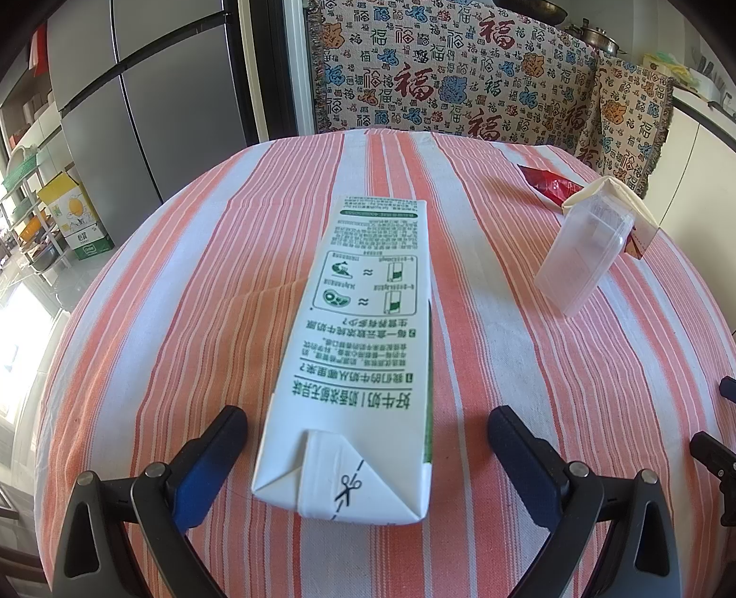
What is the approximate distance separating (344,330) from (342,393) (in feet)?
0.058

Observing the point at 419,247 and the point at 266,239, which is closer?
the point at 419,247

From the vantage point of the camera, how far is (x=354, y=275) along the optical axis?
8.8cm

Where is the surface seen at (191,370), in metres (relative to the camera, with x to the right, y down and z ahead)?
(-0.083, 0.032, 0.115)

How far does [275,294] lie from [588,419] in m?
0.168

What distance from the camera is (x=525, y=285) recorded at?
0.150 metres

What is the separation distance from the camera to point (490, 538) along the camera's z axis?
0.070 m

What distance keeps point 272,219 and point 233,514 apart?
0.179 m

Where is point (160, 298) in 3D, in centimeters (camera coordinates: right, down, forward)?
(-12.6, -0.2, 14.4)

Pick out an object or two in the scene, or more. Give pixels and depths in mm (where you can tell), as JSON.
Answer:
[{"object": "cardboard box", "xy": [75, 217]}, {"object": "striped tablecloth", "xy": [536, 373], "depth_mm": 114}, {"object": "grey fridge", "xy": [134, 103]}, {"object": "patterned cloth", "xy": [446, 74], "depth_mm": 644}]

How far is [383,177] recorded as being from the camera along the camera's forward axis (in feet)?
0.755

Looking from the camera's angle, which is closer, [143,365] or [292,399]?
[292,399]

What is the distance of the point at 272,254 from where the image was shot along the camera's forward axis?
16.7 centimetres

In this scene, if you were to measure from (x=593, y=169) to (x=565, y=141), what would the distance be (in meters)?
0.145

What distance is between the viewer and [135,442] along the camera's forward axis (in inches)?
3.47

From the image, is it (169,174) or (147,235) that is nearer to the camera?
(147,235)

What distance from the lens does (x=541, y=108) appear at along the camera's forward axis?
0.680m

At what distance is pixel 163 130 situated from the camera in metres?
0.662
